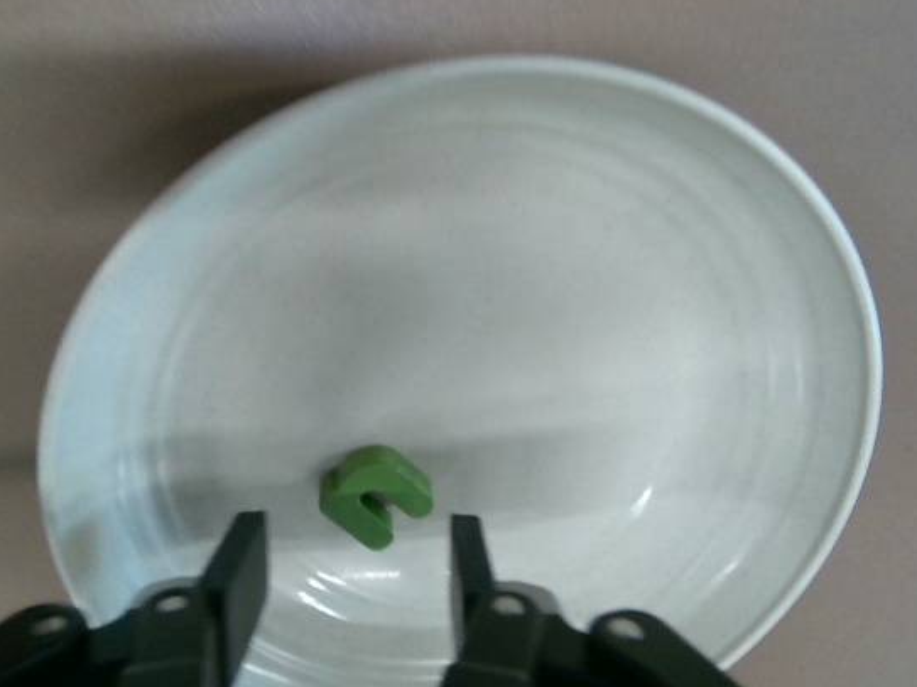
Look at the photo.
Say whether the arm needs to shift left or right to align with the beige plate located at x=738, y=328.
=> right
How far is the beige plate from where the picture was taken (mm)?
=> 167
